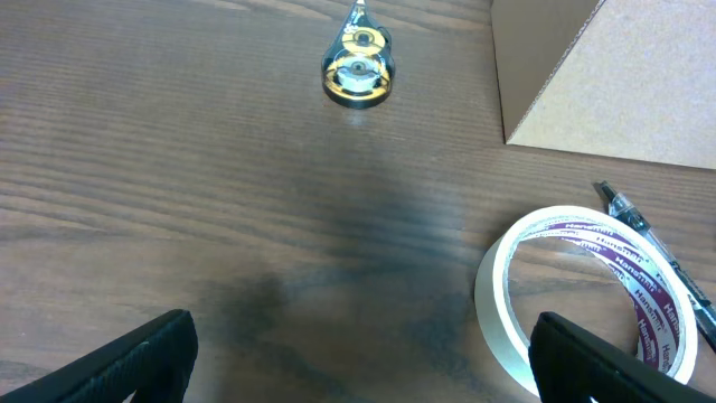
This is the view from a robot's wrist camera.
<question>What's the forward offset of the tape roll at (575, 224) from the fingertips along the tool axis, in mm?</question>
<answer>88 millimeters forward.</answer>
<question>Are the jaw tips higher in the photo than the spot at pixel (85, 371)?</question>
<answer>Yes.</answer>
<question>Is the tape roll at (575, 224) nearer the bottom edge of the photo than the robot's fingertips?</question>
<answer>No.</answer>
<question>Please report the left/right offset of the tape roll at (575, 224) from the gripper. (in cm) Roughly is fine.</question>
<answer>Probably 11 centimeters right.</answer>
